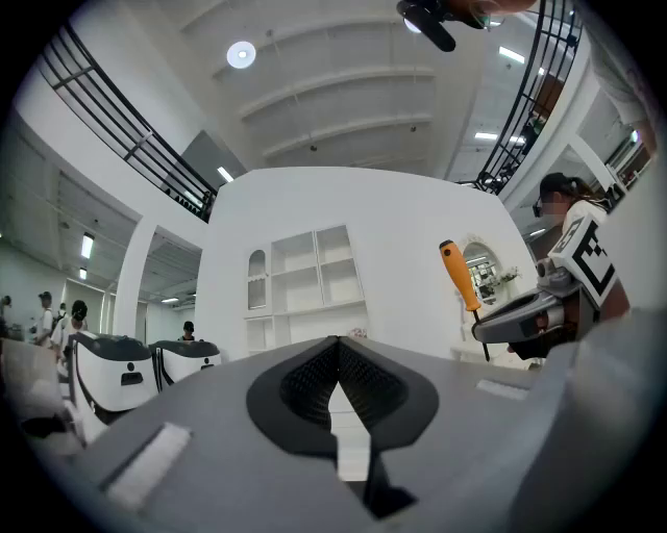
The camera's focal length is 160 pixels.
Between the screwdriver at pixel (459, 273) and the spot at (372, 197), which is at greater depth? The spot at (372, 197).
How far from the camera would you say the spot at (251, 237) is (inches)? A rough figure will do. About 66 inches.
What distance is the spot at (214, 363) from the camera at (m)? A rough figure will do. About 1.02 meters.
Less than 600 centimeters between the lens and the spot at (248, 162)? Yes.
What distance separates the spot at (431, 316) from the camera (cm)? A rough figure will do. About 107 centimeters.
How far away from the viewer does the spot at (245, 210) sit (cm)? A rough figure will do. About 187 centimeters.
